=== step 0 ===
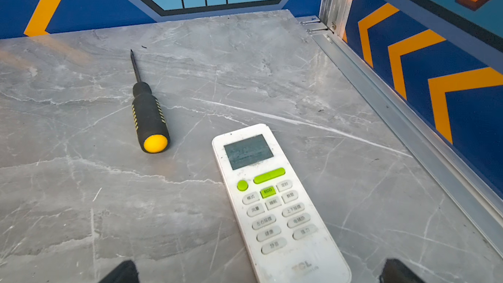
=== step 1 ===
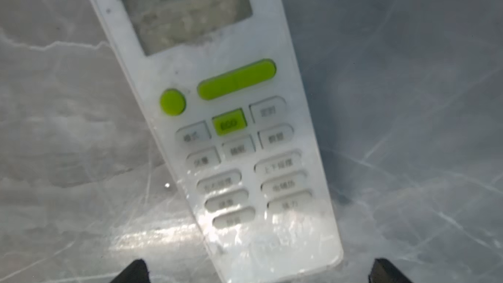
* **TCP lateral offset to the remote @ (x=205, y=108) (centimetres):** 1.8 to the left
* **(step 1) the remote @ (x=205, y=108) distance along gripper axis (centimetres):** 2.0
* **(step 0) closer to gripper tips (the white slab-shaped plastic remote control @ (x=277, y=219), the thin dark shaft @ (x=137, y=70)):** white slab-shaped plastic remote control
